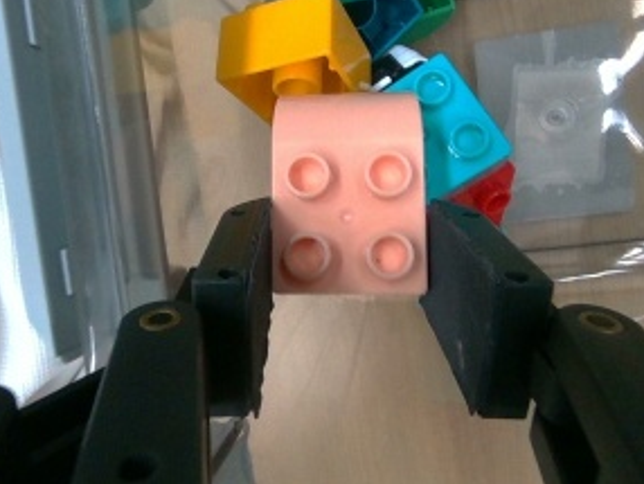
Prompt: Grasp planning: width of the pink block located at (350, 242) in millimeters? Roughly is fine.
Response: 31

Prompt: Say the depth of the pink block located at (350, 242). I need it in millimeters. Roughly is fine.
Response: 103

